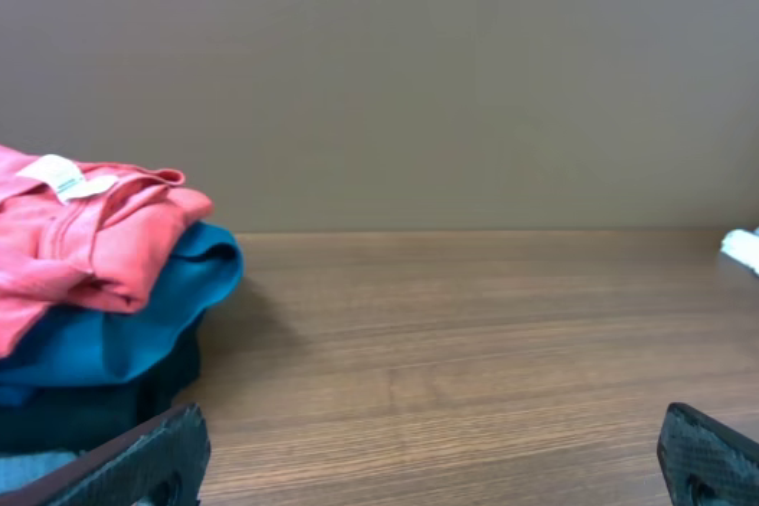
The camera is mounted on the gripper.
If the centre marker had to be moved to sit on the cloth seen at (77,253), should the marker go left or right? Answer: left
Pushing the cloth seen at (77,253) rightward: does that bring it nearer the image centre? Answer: yes
